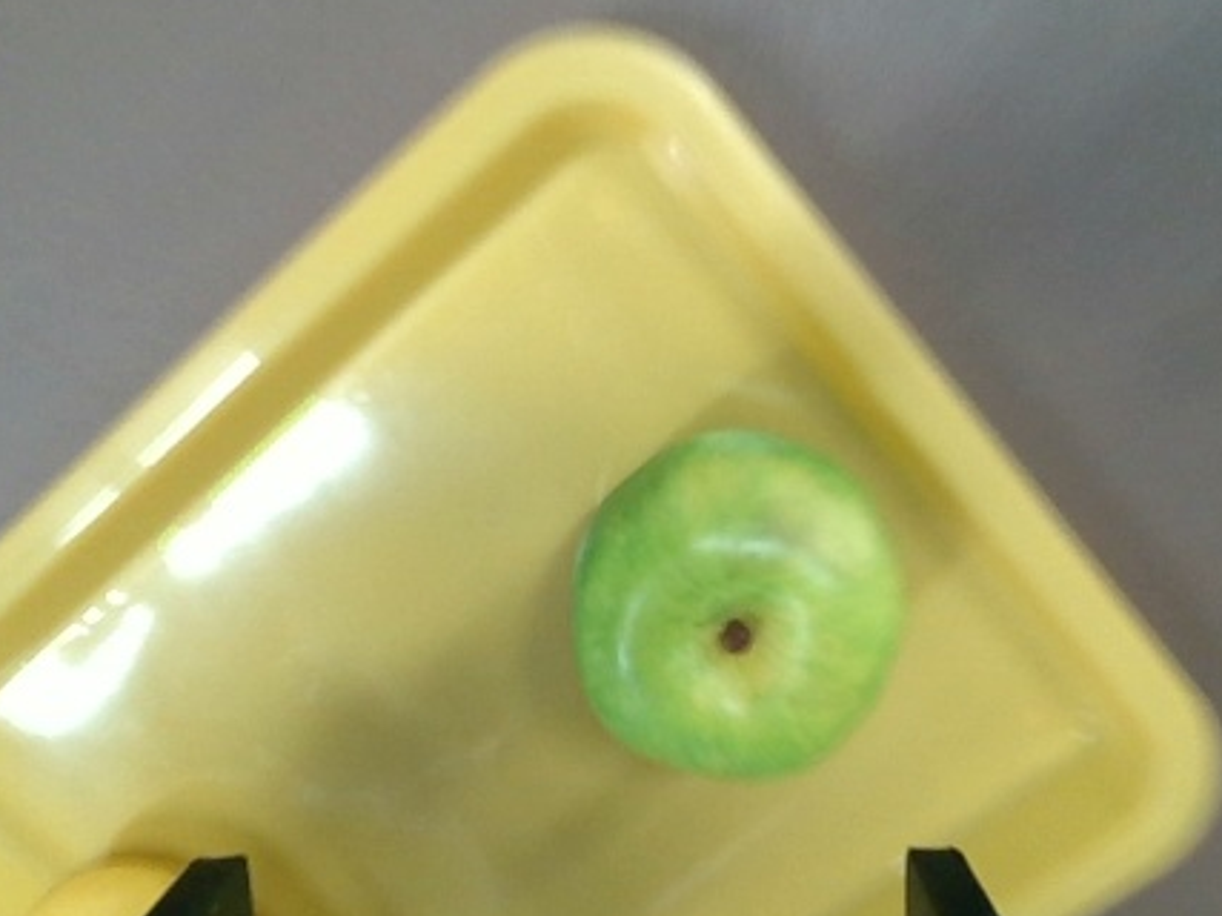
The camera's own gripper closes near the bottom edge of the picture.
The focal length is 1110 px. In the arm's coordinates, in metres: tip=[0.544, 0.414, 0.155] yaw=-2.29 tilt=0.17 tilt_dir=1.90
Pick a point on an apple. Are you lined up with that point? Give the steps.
Apple: pixel (739, 593)
Going straight down, the gripper lands at: (633, 640)
Offset right in the picture ~ 0.024 m
Offset up in the picture ~ 0.010 m
Picture right, in the arm's axes = (cos(yaw), sin(yaw)) = (cos(-2.29), sin(-2.29)) = (-0.659, -0.752)
Picture up, in the arm's axes = (-sin(yaw), cos(yaw)) = (0.752, -0.659)
Move = offset right * picture right + offset up * picture up = 0.024 * (-0.659, -0.752) + 0.010 * (0.752, -0.659) = (-0.008, -0.025) m
Target = tip + move = (0.544, 0.414) + (-0.008, -0.025) = (0.536, 0.389) m
Length of the move = sqrt((-0.008)**2 + (-0.025)**2) = 0.026 m
Lined up (within 0.02 m)? 0.026 >= 0.02, so no
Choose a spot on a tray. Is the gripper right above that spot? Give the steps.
Tray: pixel (267, 636)
Going straight down, the gripper lands at: (633, 640)
Offset right in the picture ~ -0.113 m
Offset up in the picture ~ -0.029 m
Picture right, in the arm's axes = (cos(yaw), sin(yaw)) = (cos(-2.29), sin(-2.29)) = (-0.659, -0.752)
Picture up, in the arm's axes = (-sin(yaw), cos(yaw)) = (0.752, -0.659)
Move = offset right * picture right + offset up * picture up = -0.113 * (-0.659, -0.752) + (-0.029) * (0.752, -0.659) = (0.053, 0.104) m
Target = tip + move = (0.544, 0.414) + (0.053, 0.104) = (0.597, 0.518) m
Length of the move = sqrt(0.053**2 + 0.104**2) = 0.117 m
Lined up (within 0.02 m)? 0.117 >= 0.02, so no
